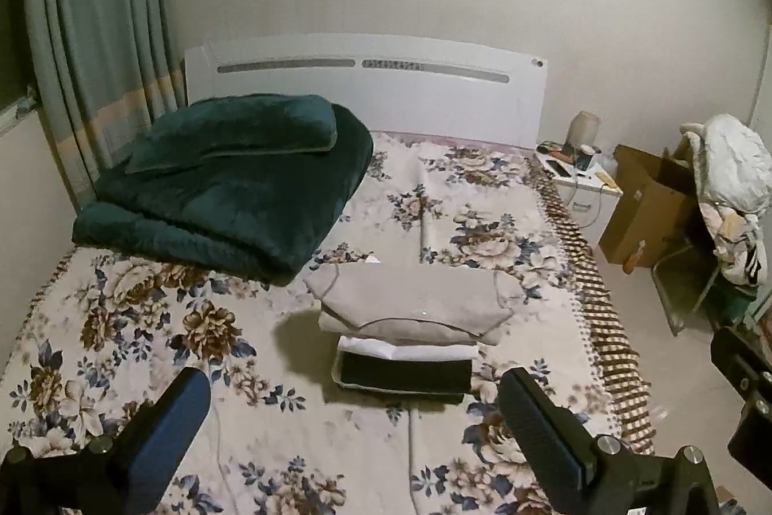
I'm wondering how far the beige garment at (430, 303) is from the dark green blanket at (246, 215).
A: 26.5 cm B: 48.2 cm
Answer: B
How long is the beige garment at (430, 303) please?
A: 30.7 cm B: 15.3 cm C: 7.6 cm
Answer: A
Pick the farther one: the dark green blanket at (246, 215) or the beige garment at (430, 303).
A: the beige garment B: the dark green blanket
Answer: B
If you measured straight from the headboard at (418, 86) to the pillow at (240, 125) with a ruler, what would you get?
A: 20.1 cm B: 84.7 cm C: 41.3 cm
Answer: B
